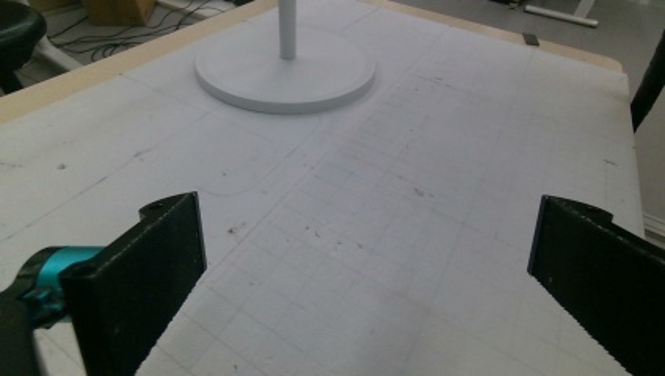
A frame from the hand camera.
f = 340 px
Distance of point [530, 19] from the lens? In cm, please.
Its depth is about 286.9 centimeters.
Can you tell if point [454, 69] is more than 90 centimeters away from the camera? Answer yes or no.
No
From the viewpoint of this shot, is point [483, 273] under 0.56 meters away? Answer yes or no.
Yes
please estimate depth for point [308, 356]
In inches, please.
Approximately 7.2 inches.
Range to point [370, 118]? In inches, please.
Somewhere near 13.6 inches.
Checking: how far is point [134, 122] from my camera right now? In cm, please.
31.3 centimeters or so.
